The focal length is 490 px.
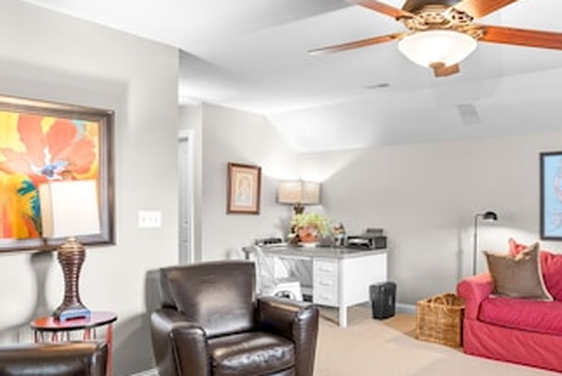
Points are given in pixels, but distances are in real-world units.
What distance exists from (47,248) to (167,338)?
952 millimetres

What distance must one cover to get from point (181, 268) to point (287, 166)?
336 cm

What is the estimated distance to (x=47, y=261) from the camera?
11.0 feet

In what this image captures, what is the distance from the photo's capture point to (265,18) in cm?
318

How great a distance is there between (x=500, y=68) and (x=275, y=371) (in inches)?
116

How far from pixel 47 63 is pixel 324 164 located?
379 cm

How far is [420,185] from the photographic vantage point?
555cm

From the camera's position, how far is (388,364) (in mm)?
3825

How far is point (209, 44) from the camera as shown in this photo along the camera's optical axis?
12.5 feet

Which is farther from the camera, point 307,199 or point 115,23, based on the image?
point 307,199

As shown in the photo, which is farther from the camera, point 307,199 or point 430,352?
point 307,199

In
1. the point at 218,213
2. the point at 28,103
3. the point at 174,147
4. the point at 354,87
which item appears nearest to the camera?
the point at 28,103

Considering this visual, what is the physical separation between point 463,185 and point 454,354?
1941 millimetres

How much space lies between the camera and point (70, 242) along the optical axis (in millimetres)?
3165

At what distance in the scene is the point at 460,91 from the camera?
457cm

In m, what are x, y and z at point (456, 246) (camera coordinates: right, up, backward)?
(1.95, -0.64, -5.17)

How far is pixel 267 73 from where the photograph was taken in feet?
14.8

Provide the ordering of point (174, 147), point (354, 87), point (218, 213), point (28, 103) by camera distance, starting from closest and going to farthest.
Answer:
point (28, 103)
point (174, 147)
point (354, 87)
point (218, 213)

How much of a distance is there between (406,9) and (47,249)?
2541 millimetres

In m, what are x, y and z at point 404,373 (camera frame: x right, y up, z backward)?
(0.95, -1.41, -3.61)

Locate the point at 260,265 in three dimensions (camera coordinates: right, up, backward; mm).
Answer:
(-181, -855, -5576)

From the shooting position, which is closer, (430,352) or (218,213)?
(430,352)

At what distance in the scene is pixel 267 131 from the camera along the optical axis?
6.47 m
